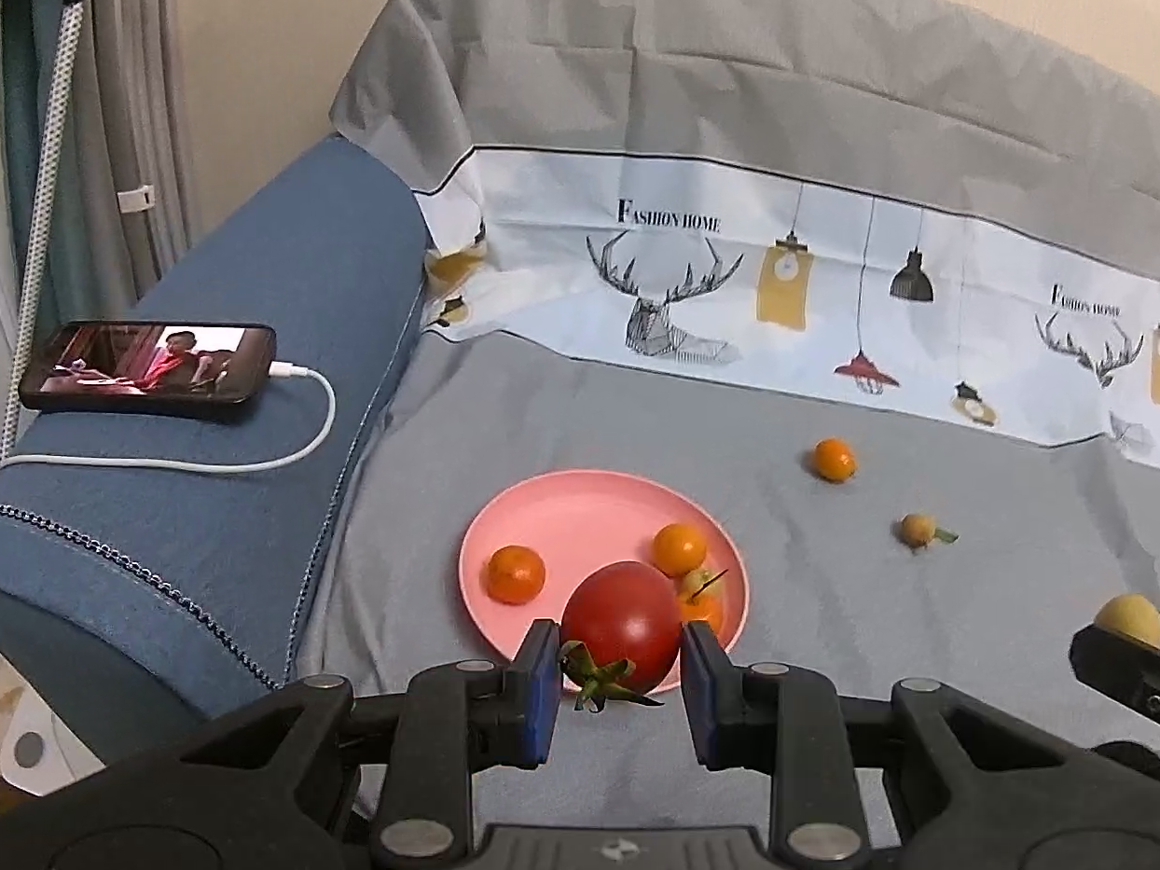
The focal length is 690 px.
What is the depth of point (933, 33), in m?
0.673
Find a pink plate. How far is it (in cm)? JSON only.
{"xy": [584, 520], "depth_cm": 52.2}
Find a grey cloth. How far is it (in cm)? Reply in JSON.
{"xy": [1065, 529], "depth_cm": 60.4}
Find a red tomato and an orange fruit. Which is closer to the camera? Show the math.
Red tomato: pixel (625, 613), depth ~ 14.6 cm
Orange fruit: pixel (516, 571), depth ~ 44.8 cm
Depths: 14.6 < 44.8
Answer: red tomato
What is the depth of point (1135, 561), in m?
0.567
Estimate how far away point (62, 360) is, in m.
0.310
